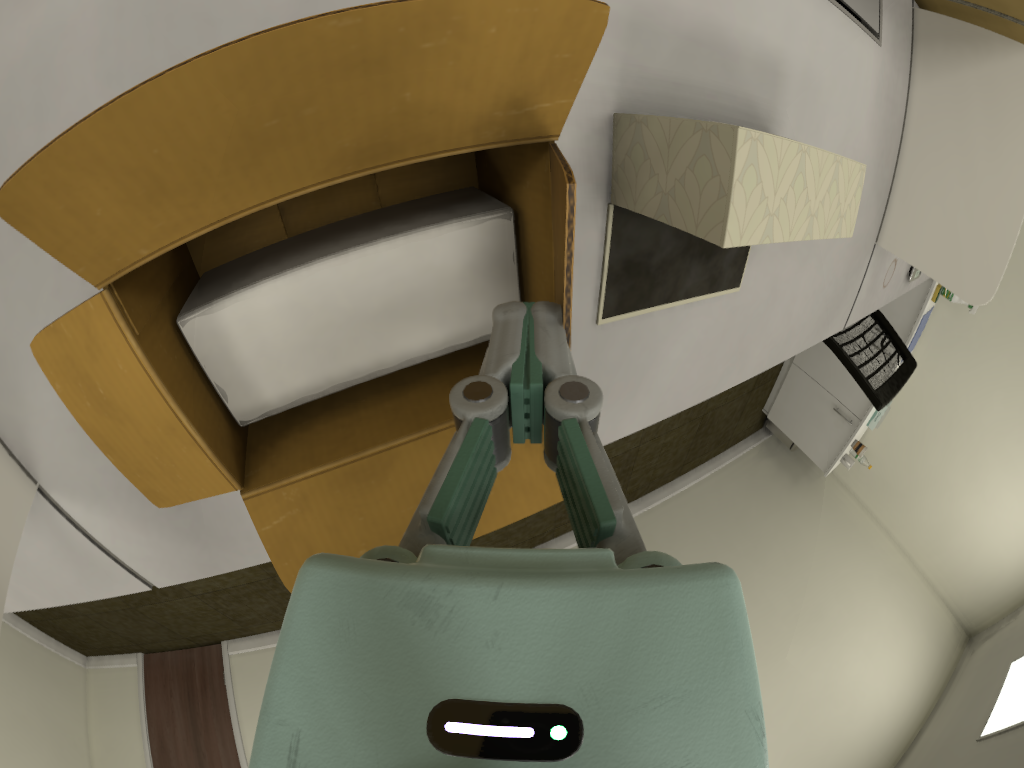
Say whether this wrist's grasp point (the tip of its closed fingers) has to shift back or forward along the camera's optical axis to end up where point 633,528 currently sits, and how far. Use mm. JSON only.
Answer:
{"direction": "back", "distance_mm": 56}

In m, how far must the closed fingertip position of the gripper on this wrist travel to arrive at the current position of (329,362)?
0.116

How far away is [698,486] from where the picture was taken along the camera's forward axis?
102.39 inches

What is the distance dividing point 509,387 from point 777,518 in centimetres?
303.2

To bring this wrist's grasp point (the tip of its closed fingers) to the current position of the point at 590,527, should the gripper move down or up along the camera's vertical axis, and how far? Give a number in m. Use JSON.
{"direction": "down", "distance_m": 0.040}

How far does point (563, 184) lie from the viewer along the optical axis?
0.339 feet

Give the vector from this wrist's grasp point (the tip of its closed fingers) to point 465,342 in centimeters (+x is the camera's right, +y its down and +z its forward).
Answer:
(-3.2, -1.3, 8.8)

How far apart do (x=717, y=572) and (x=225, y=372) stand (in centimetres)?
21.4

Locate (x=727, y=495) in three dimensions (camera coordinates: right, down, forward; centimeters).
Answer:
(152.1, 78.7, 251.6)

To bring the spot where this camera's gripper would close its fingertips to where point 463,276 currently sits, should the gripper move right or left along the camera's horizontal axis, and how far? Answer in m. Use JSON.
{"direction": "left", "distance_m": 0.030}

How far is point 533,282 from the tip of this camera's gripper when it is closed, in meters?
0.083

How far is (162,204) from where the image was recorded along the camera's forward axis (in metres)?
0.081

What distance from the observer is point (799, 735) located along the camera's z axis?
1.207m

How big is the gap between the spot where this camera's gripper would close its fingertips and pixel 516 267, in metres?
0.088

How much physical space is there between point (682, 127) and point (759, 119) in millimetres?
194

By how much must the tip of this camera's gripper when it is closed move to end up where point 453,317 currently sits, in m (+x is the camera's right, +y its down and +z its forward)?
(-0.037, -0.025, 0.075)

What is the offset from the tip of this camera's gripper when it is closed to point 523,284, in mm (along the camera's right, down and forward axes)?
(1, -45, 86)

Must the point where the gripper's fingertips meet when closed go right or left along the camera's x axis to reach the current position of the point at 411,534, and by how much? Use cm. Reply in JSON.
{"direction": "left", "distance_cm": 2.7}

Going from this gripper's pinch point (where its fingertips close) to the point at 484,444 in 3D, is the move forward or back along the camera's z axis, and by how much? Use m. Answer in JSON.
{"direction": "back", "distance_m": 0.042}

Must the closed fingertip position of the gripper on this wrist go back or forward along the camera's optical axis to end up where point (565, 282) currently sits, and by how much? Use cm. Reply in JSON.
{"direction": "back", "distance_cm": 2.0}
